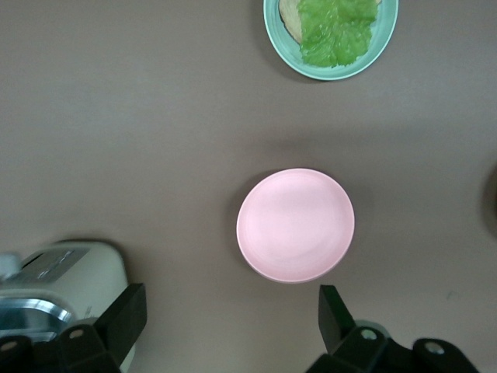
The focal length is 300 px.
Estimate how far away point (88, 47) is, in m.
0.44
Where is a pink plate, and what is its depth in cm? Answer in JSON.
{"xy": [297, 225], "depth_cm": 52.7}
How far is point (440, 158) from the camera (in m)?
0.52
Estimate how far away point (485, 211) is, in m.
0.55
